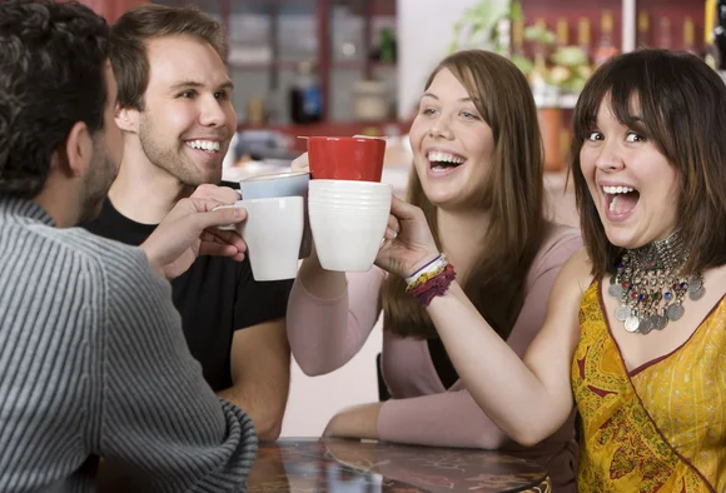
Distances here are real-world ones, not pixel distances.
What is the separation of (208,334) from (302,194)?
0.63 metres

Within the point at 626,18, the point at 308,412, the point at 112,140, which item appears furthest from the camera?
the point at 626,18

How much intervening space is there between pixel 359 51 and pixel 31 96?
22.8 feet

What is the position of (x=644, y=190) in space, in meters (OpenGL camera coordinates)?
(0.38, 0.08, -1.44)

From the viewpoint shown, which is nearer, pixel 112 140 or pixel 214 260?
pixel 112 140

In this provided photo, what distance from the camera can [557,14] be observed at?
6.85 m

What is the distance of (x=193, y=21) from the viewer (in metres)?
1.93

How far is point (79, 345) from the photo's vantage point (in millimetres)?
910

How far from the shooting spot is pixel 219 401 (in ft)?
3.63

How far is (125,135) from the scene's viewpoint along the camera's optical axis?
6.37 feet

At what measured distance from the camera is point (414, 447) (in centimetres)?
152

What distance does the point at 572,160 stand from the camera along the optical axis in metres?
1.58

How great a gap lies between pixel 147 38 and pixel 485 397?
92 cm

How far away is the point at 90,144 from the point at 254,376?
2.48 feet

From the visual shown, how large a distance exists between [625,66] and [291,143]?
237 inches

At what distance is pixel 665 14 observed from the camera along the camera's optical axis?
22.5 ft

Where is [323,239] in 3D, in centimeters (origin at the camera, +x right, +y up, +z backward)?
(-4, 1, -120)

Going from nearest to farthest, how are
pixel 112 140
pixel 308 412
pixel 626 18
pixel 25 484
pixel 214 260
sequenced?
pixel 25 484 < pixel 112 140 < pixel 214 260 < pixel 308 412 < pixel 626 18

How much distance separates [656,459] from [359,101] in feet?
20.6

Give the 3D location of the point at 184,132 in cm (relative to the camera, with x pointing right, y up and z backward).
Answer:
(-32, 20, -187)

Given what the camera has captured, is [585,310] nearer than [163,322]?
No

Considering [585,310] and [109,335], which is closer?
[109,335]

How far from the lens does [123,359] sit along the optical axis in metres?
0.94
